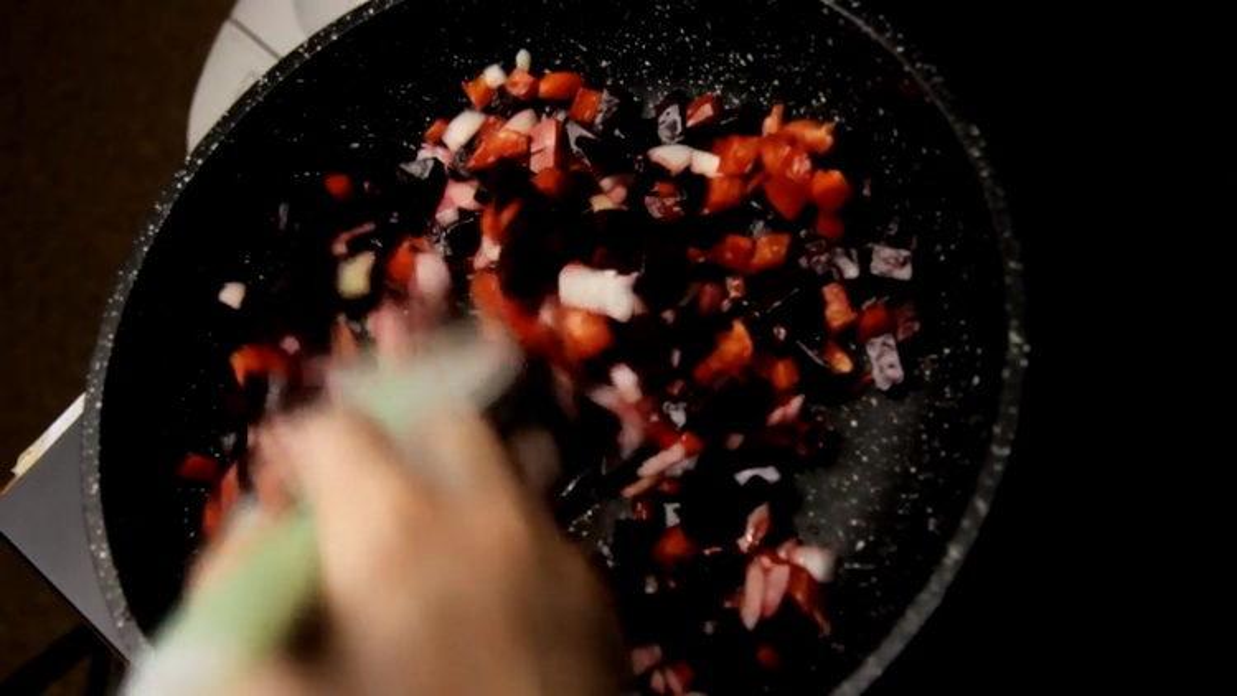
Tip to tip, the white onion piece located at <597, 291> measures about 24 mm.
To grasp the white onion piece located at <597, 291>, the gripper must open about 12 mm.
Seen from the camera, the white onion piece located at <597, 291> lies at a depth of 437 mm.
